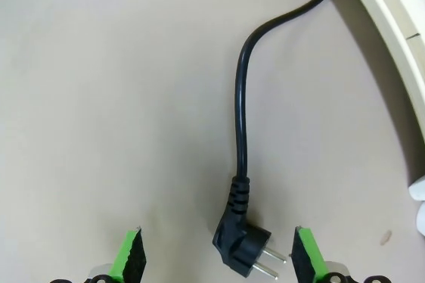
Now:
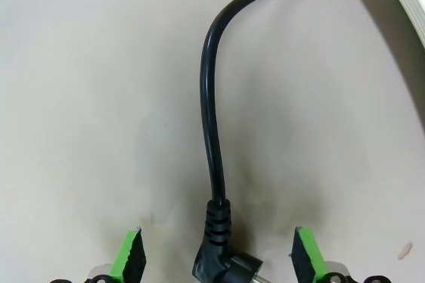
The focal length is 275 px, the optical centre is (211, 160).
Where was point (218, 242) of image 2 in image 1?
[238, 211]
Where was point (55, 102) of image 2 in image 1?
[99, 92]
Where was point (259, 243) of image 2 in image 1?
[265, 222]
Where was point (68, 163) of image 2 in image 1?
[105, 146]
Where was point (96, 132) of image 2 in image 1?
[135, 120]
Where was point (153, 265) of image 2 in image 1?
[173, 241]
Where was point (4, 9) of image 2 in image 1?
[52, 6]
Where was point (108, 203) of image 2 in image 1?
[139, 183]
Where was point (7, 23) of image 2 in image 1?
[55, 18]
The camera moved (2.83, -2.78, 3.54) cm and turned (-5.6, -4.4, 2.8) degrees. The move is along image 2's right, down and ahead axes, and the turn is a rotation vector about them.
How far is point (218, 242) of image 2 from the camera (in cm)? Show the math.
Match in image 1: (238, 211)
Lens distortion: small
Corrected for the turn = (238, 211) rotated by (5.6, 4.4, -2.8) degrees = (261, 182)
Parallax in y = 182 - 242 = -60 px
Pixels from centre = 182 - 160 = 22 px
Depth = (focal length * move down - pixels from centre * move ahead) / parallax = (275 * (-2.78) - 22 * 3.54) / (-60) = (-764.5 - 77.88) / (-60) = -842.38 / (-60) = 14.0 cm
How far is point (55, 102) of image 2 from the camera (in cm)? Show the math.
Match in image 1: (99, 92)
Lens distortion: too large to triangulate
Estimated depth ~ 15.5 cm
